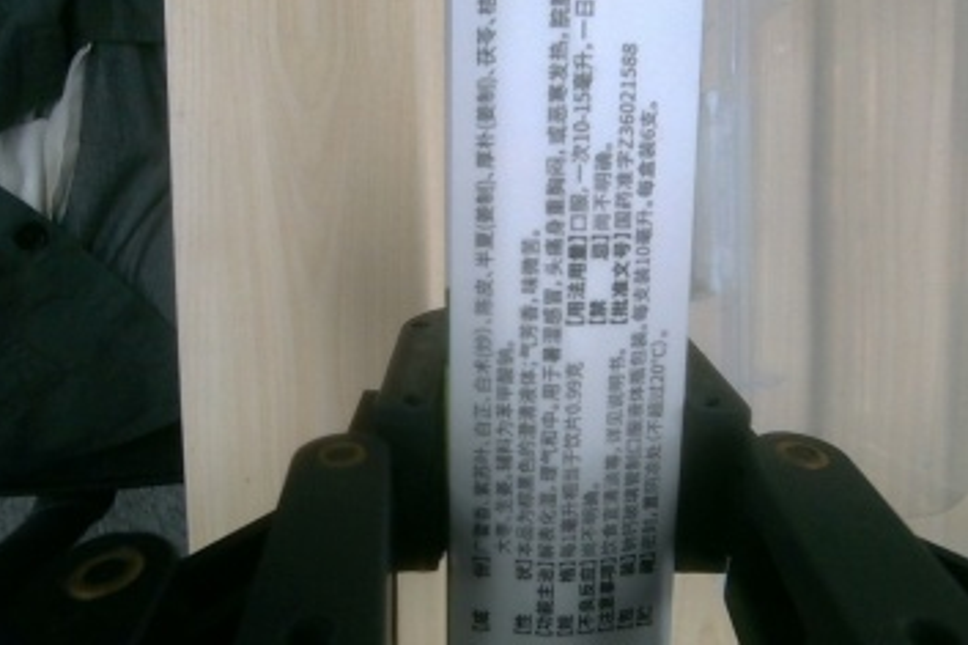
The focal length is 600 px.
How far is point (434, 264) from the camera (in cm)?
27.8
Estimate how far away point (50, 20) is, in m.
0.315
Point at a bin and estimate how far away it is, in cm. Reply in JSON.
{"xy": [887, 262], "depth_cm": 29.5}
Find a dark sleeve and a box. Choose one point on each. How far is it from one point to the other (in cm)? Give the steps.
Dark sleeve: pixel (23, 327), depth ≈ 33.4 cm
Box: pixel (571, 262), depth ≈ 7.0 cm
Gap in the image plane ≈ 26.8 cm
Depth gap = 33.4 − 7.0 = 26.4 cm
Straight-line distance = √(gap in the image plane² + depth gap²) = √(26.8² + 26.4²) = 37.6 cm
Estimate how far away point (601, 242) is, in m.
0.070
